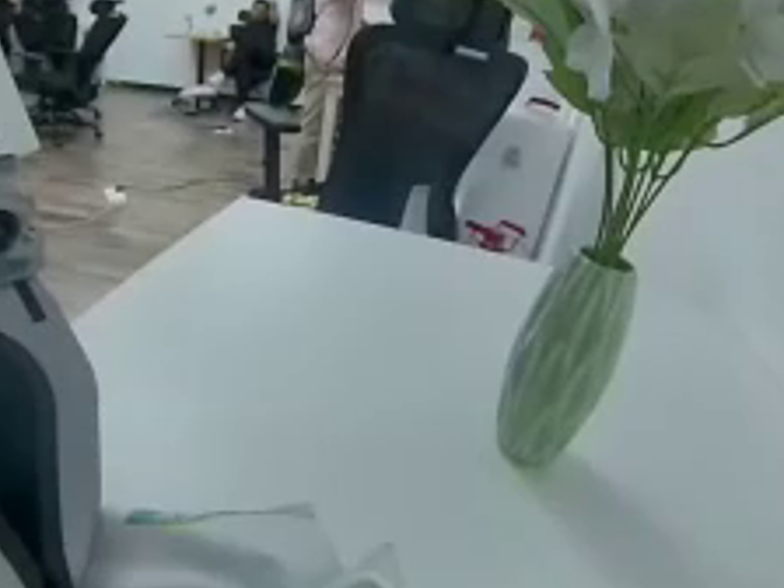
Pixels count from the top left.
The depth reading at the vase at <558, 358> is 10.6 in.
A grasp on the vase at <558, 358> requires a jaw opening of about 2.1 in.
